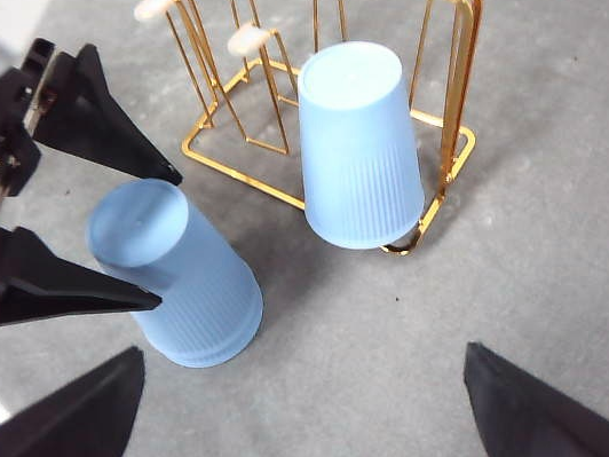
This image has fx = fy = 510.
The distance between the lens and the spot at (534,328) is 337mm.
Of the two, the spot at (156,88) and the spot at (339,255), the farther is the spot at (156,88).
In camera coordinates, the spot at (389,348) has a depth of 344mm.
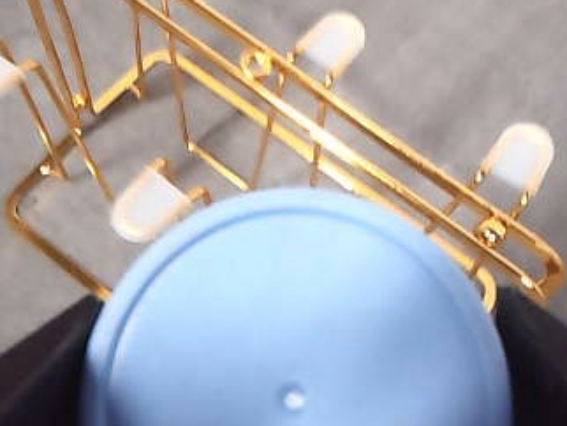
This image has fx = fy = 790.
The distance between the lens and the spot at (326,365) is 105mm.
Of the two, the spot at (27,282) and the spot at (537,405), the farther is the spot at (27,282).
In camera coordinates, the spot at (95,266) has a depth of 404mm.
